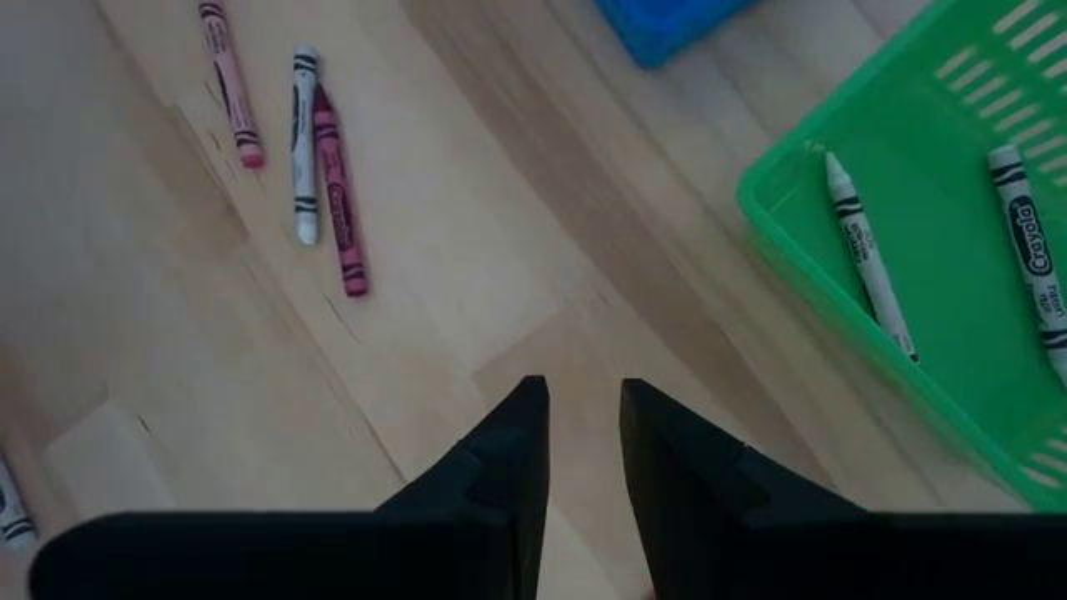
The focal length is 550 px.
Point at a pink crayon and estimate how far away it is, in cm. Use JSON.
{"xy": [327, 134], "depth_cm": 22.7}
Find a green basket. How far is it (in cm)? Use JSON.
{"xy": [957, 92], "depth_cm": 19.6}
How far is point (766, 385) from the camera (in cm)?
20.7
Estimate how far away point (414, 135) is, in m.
0.228
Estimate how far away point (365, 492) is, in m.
0.223
